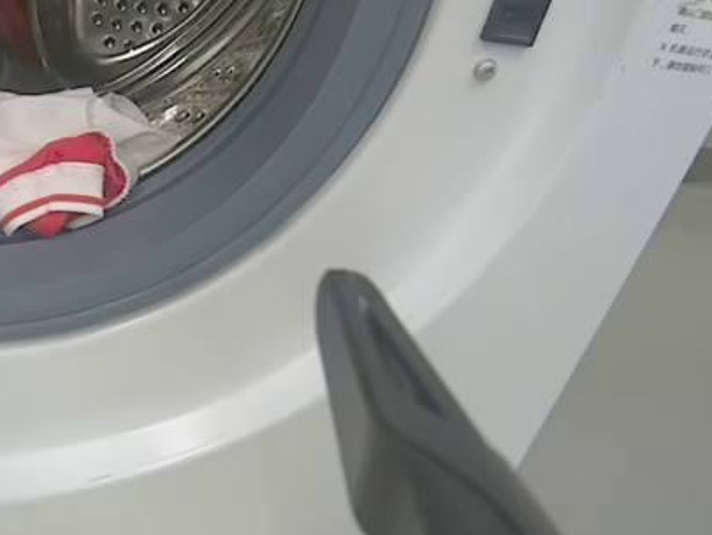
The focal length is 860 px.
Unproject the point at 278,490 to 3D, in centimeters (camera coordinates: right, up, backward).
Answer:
(-3.8, -10.8, -42.1)

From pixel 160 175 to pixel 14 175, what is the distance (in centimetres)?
6.5

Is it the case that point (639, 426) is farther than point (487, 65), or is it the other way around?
point (639, 426)

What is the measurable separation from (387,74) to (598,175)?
0.320 ft

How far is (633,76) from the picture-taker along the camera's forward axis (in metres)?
0.339

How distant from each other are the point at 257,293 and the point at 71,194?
0.301 feet

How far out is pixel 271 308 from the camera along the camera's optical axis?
372mm

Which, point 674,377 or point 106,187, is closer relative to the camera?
point 106,187

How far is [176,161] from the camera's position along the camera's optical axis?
36.4 cm

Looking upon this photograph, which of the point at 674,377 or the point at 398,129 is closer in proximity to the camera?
the point at 398,129

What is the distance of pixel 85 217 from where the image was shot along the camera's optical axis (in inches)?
14.23

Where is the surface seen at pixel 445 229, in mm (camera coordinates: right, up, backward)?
(35, 15, -370)

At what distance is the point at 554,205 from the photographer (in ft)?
1.200

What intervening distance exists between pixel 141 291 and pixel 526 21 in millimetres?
177

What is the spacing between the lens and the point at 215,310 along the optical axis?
0.364 metres

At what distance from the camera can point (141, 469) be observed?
0.381 meters

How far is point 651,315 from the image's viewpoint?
3.755 ft

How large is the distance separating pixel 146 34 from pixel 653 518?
0.609 metres

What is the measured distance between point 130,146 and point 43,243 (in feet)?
0.204

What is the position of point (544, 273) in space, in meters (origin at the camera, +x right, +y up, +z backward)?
(0.076, -0.003, -0.388)

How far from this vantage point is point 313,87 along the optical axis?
0.319 meters
